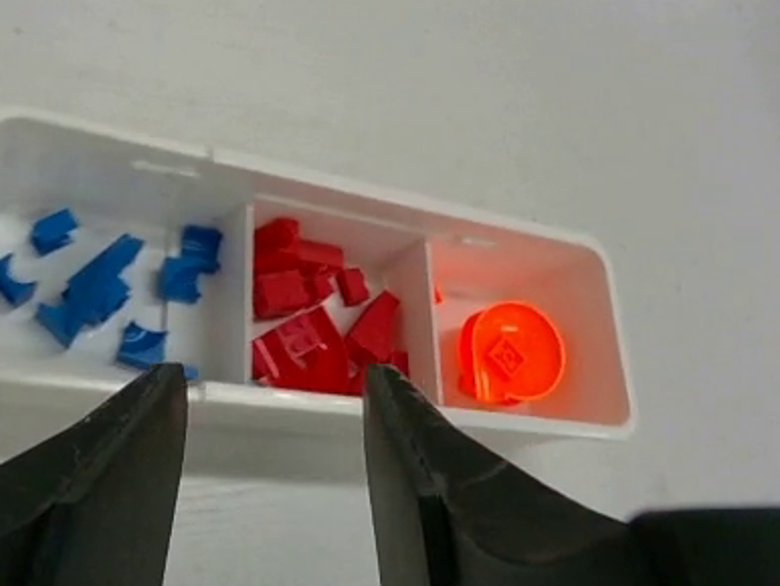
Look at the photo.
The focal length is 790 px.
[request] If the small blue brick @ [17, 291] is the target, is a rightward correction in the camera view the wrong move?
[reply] yes
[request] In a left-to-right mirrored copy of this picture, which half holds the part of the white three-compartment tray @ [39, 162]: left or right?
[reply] right
